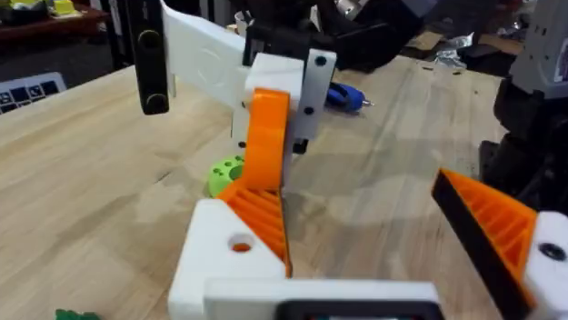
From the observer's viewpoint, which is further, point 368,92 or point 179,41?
point 368,92

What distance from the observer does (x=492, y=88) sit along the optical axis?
2.546 feet

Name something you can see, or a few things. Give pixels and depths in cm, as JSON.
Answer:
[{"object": "screwdriver", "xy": [345, 98], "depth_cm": 59.1}]

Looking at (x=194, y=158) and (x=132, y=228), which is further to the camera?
(x=194, y=158)

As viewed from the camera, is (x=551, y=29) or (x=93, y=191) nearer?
(x=551, y=29)

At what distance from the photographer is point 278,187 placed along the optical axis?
164mm

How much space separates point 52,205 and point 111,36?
8.828ft

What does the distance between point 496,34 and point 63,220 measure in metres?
1.857

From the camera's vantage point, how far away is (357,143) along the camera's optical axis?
535 millimetres

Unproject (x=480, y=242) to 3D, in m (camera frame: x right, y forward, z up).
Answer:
(0.076, 0.127, -0.032)

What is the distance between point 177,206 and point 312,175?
182 mm

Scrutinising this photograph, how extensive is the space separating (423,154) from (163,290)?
42.1 cm

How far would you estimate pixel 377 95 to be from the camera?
27.32 inches

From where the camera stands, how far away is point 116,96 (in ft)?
1.958

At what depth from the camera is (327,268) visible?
1.102ft

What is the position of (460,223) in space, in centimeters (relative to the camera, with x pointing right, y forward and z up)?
(7.7, 14.4, -2.8)

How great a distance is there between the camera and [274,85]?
0.589 feet

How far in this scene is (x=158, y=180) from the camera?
16.73 inches
